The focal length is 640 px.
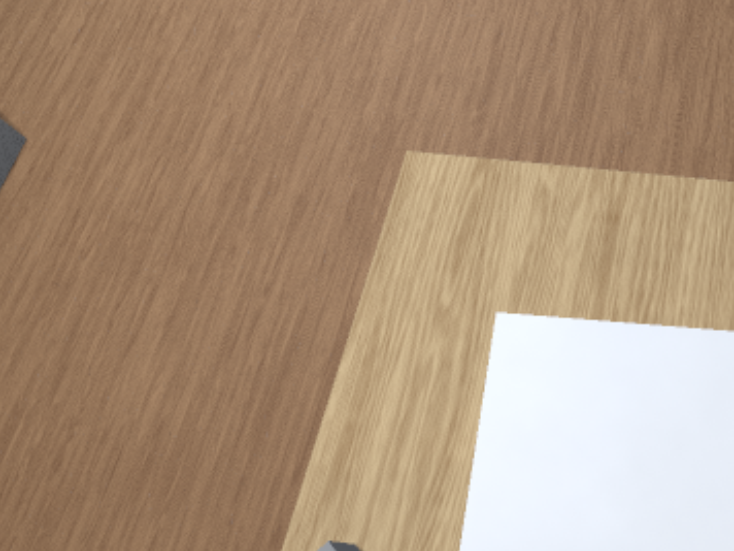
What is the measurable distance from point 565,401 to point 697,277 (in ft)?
0.33

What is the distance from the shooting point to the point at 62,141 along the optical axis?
1.55 metres

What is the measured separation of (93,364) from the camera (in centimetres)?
126.4

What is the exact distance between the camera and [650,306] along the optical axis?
0.33 m

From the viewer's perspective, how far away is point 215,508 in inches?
41.73

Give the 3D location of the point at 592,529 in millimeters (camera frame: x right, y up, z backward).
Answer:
(112, -125, -296)

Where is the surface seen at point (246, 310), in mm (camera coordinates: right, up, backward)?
(-209, -67, -1206)

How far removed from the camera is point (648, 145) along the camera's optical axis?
1.08m

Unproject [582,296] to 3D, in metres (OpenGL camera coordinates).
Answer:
(0.123, -0.012, -0.349)

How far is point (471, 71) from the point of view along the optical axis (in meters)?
1.28

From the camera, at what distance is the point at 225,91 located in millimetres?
1462

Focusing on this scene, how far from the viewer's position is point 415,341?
37.2cm

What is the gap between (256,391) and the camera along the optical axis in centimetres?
112.8
